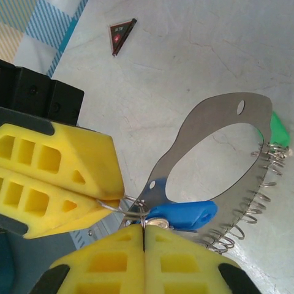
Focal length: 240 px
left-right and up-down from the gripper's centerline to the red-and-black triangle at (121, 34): 1.4 inches to the left, 2.6 inches up
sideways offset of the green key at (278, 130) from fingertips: 5.1 inches to the right
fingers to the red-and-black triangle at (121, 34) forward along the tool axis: 15.6 inches
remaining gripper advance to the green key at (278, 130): 5.7 inches
